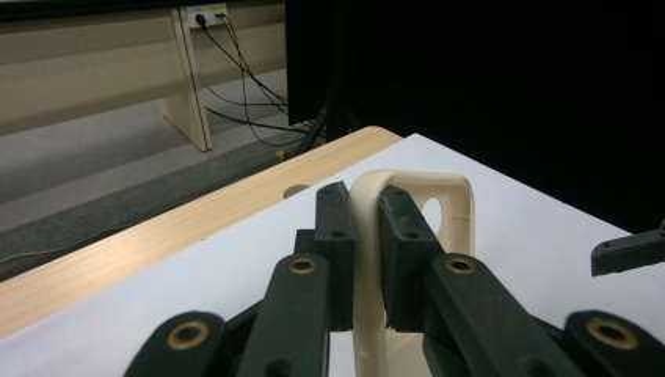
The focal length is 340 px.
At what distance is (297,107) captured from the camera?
5.146 ft

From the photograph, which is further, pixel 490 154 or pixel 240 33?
pixel 240 33

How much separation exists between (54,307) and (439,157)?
51.8cm

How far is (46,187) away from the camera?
1.504m

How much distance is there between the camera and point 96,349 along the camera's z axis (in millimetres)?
284

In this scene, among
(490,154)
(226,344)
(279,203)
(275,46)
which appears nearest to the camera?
(226,344)

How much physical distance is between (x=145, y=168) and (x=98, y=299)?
58.30 inches

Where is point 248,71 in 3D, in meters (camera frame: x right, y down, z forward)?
(-0.404, -0.567, 1.639)

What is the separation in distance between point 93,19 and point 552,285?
1.538 meters

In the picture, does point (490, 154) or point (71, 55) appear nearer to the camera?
point (490, 154)

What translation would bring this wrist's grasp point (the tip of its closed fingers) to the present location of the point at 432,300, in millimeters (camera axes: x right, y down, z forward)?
(12, 16, -41)

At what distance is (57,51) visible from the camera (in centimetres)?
118.1

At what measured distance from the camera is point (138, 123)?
1.977 m

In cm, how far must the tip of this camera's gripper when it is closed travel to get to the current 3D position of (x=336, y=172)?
42.3

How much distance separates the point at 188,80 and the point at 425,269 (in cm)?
165.4

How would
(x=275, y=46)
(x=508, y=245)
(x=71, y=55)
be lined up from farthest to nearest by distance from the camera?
(x=275, y=46), (x=71, y=55), (x=508, y=245)

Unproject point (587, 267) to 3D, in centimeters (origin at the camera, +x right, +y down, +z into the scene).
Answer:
(27.8, 8.6, 36.8)

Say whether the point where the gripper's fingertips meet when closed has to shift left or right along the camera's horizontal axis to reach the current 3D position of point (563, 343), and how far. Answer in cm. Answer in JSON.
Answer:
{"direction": "right", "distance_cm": 2.9}

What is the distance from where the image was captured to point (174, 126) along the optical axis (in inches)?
76.63

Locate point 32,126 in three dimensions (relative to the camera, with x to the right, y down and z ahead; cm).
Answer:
(-111.1, -23.2, 125.0)

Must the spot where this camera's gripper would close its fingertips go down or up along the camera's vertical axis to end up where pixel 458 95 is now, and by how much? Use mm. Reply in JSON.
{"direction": "up", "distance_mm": 305}

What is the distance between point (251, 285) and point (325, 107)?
125.5 centimetres

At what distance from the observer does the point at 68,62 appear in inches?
47.82

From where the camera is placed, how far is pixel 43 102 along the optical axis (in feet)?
4.042

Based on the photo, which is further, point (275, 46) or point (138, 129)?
point (138, 129)

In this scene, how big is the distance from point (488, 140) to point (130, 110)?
6.747 feet

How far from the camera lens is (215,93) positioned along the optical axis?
2220mm
